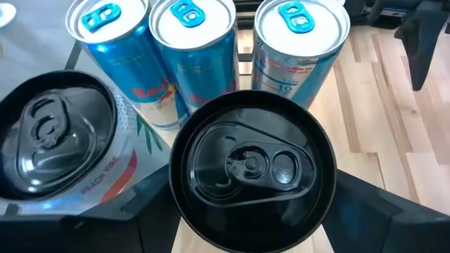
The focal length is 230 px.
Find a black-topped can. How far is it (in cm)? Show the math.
Pixel: (252, 164)
Opposite edges: (170, 171), (335, 171)
Size in pixels = 335 − 170 = 165 px
Physical size ≈ 6.1 cm
Depth = focal length × physical size ÷ size in pixels = 230 × 6.1 ÷ 165 = 8.5 cm
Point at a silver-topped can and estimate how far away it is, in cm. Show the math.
Pixel: (302, 27)
Opposite edges: (253, 51), (337, 54)
Size in pixels = √((337 − 253)² + (54 − 51)²) = 84 px
Physical size ≈ 4.7 cm
Depth = focal length × physical size ÷ size in pixels = 230 × 4.7 ÷ 84 = 12.9 cm
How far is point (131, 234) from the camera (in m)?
0.055
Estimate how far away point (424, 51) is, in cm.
23.4
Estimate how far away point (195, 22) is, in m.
0.131
